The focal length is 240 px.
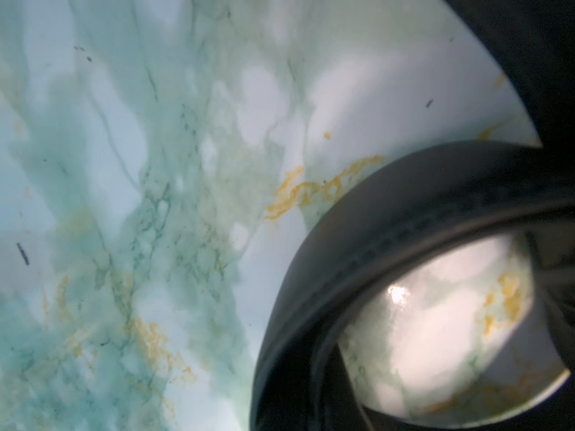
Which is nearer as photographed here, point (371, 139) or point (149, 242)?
point (371, 139)

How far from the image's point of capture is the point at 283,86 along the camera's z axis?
0.07 meters

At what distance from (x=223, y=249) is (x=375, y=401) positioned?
84 mm

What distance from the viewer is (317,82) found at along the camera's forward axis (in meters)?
0.06

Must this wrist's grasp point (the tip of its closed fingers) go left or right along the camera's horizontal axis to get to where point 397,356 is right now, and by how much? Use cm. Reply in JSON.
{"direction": "right", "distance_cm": 3.2}

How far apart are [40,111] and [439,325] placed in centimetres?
15.0

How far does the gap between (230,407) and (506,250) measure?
0.13m

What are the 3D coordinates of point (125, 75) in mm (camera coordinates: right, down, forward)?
(-48, -39, 75)

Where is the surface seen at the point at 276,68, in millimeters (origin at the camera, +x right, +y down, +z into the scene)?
(-3, -37, 64)

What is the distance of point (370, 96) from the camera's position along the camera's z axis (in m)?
0.06

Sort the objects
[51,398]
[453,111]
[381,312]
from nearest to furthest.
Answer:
[453,111] → [381,312] → [51,398]

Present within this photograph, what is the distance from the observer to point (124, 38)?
0.234ft

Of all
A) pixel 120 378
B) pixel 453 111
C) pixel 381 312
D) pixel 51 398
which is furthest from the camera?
pixel 51 398

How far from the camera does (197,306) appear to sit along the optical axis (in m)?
0.10

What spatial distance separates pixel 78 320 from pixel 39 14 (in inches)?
4.47

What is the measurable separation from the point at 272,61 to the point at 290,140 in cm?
2.0

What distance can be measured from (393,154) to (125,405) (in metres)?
0.17

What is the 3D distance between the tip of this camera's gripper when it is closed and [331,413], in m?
0.04

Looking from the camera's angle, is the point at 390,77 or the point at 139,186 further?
the point at 139,186

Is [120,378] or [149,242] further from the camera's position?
[120,378]

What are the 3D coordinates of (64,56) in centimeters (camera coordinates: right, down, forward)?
(-6.7, -4.5, 7.8)

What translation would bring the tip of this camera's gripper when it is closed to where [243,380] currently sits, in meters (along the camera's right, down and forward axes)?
(-0.028, 0.022, 0.015)

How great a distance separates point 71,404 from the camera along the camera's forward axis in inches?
5.98

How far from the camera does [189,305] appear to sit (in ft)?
0.34

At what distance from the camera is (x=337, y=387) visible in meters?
0.07

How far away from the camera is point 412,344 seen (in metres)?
0.09

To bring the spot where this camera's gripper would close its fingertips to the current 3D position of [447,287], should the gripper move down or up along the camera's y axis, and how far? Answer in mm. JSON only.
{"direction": "up", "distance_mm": 24}
